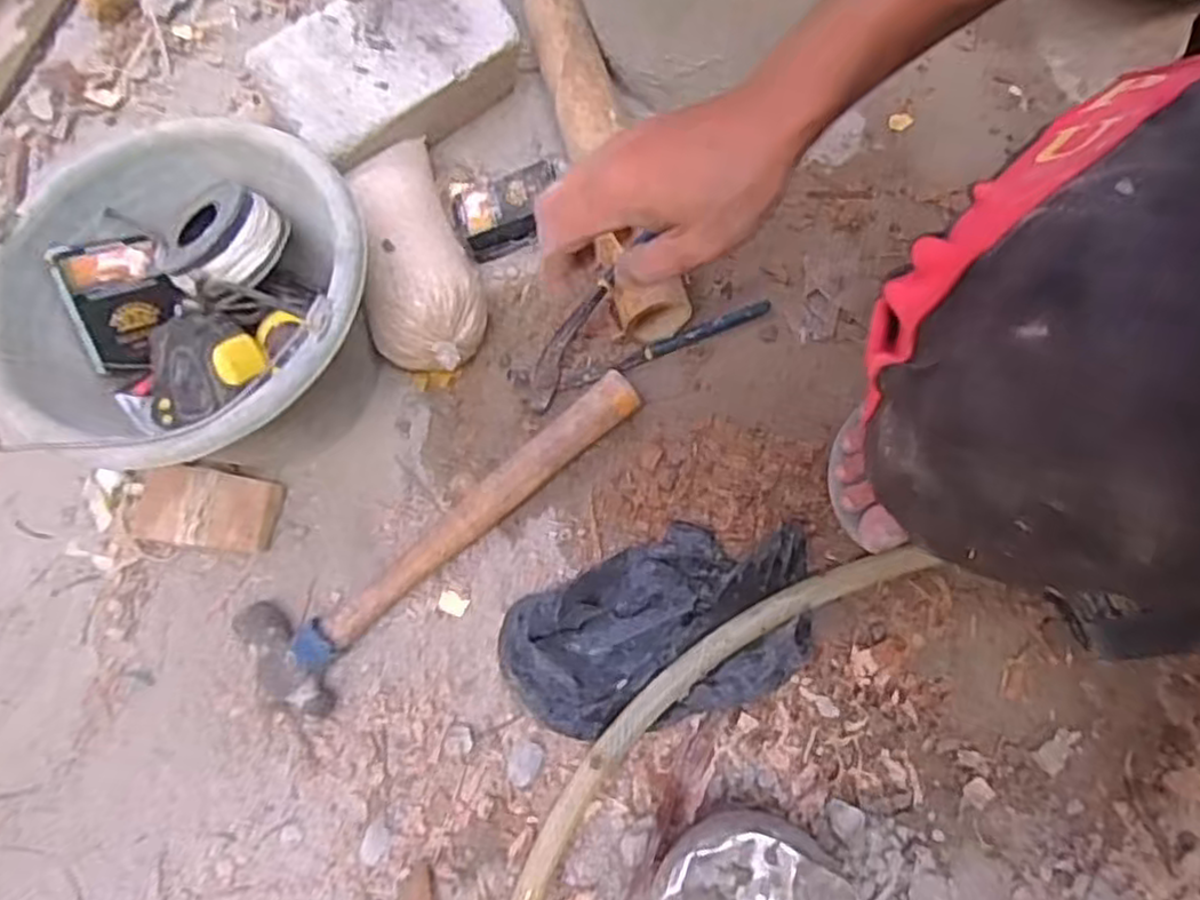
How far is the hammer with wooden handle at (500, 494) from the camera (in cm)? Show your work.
Opposite edges: (252, 656), (641, 402)
Real size ≈ 35.3 cm
Size in the image = √((641 − 252)² + (656 − 402)²) = 465 px
Focal length ≈ 800 px
Distance from the camera = focal length × real size ÷ size in the image = 800 × 35.3 ÷ 465 = 60.7 cm
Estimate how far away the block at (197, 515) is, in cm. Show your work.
Opposite edges: (133, 501), (277, 525)
Real size ≈ 11.3 cm
Size in the image = √((277 − 133)² + (525 − 501)²) = 146 px
Distance from the camera = focal length × real size ÷ size in the image = 800 × 11.3 ÷ 146 = 61.9 cm
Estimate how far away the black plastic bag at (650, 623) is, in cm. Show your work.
Opposite edges: (498, 644), (806, 575)
Real size ≈ 22.3 cm
Size in the image = √((806 − 498)² + (644 − 575)²) = 316 px
Distance from the camera = focal length × real size ÷ size in the image = 800 × 22.3 ÷ 316 = 56.5 cm
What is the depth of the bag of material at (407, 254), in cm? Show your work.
Opposite edges: (380, 151), (454, 371)
Real size ≈ 19.0 cm
Size in the image = √((454 − 380)² + (371 − 151)²) = 232 px
Distance from the camera = focal length × real size ÷ size in the image = 800 × 19.0 ÷ 232 = 65.5 cm
